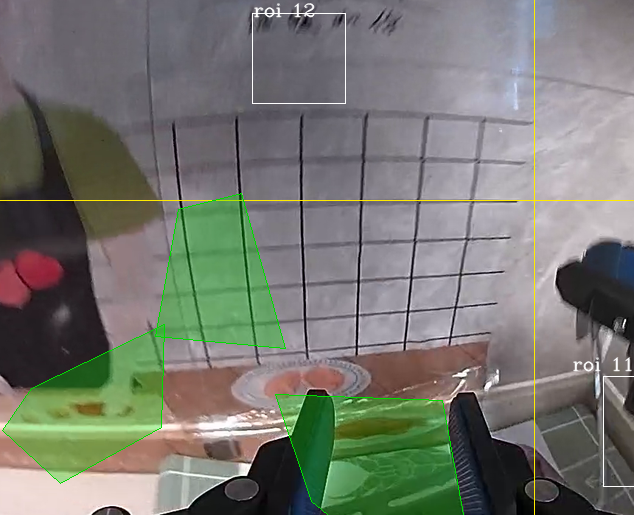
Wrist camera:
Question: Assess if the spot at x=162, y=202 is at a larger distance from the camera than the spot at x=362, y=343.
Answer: Nope

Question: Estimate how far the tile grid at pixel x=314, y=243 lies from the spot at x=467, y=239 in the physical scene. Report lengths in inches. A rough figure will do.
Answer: Approximately 5 inches

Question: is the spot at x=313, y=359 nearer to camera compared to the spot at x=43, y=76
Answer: Nope

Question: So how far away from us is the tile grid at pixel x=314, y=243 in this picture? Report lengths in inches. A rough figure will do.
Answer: Approximately 12 inches

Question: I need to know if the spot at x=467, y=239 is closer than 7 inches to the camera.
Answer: Nope

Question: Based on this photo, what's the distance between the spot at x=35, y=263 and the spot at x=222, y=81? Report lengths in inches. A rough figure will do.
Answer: Approximately 8 inches

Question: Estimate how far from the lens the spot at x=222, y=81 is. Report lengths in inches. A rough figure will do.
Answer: Approximately 10 inches

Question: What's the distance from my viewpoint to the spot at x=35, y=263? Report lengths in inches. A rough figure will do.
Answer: Approximately 12 inches

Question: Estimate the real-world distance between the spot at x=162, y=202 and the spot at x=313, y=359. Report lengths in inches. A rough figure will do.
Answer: Approximately 7 inches

